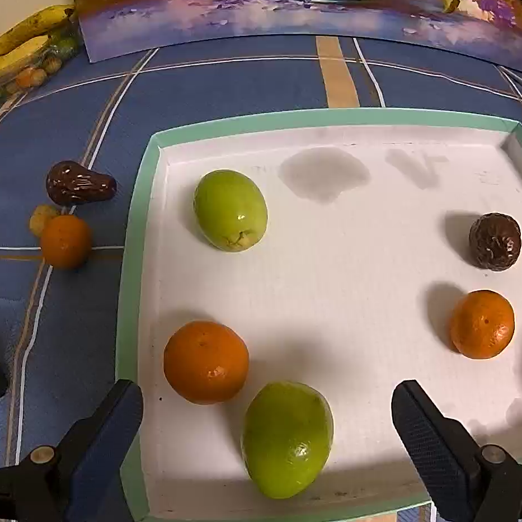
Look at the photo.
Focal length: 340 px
Q: Depth of the dark wrinkled fruit at (494, 238) from the viewer?
[A] 30.3 centimeters [B] 15.5 centimeters
A: [B] 15.5 centimeters
Q: Depth of the green fruit at (286, 437) from the viewer?
[A] 20.1 centimeters [B] 11.9 centimeters [C] 33.9 centimeters
A: [B] 11.9 centimeters
Q: Depth of the orange at (205, 359) from the viewer?
[A] 20.5 centimeters [B] 13.7 centimeters [C] 30.8 centimeters [D] 9.1 centimeters
A: [B] 13.7 centimeters
Q: need width of the orange at (205, 359)
[A] 3.7 centimeters [B] 1.9 centimeters [C] 13.4 centimeters [D] 7.0 centimeters
A: [A] 3.7 centimeters
Q: Roughly how far is the orange at (205, 359) from the dark wrinkled fruit at (494, 238) in the actual scene?
[A] 16.0 centimeters [B] 7.7 centimeters
A: [A] 16.0 centimeters
